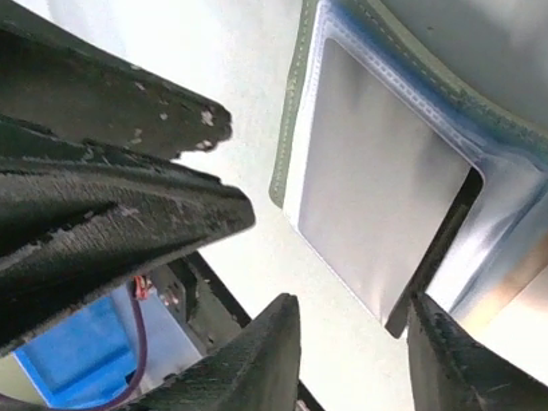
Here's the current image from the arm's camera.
Can you tell if the spot at pixel (x=74, y=233) is more than 200 millimetres away from the camera? True or false?
False
Can you tell if the spot at pixel (x=227, y=289) is more than 660 millimetres away from the camera? True or false?
False
Can you tell if the spot at pixel (x=470, y=172) is more than 250 millimetres away from the camera? True or false?
False
